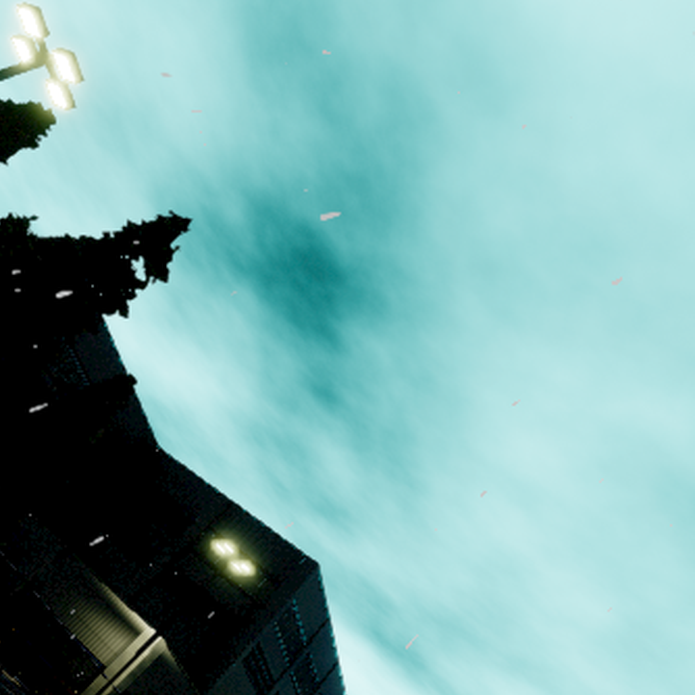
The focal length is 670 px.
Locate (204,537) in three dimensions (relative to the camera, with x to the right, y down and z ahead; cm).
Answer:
(-951, 1282, 4577)

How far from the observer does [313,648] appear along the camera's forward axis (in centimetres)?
4915

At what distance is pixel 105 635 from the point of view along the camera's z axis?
33.1m

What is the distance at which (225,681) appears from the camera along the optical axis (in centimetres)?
4022

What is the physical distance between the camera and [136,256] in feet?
84.0

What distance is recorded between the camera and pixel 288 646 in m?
45.7

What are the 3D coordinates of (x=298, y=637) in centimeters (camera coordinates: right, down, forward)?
(-327, 2004, 4656)

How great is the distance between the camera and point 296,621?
44.9 metres

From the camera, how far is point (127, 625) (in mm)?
33386

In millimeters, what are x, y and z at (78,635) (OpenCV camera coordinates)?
(-12943, 13913, 33219)

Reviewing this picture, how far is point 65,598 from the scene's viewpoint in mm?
34688

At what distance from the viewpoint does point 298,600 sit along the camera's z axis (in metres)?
43.7

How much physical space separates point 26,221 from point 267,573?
993 inches
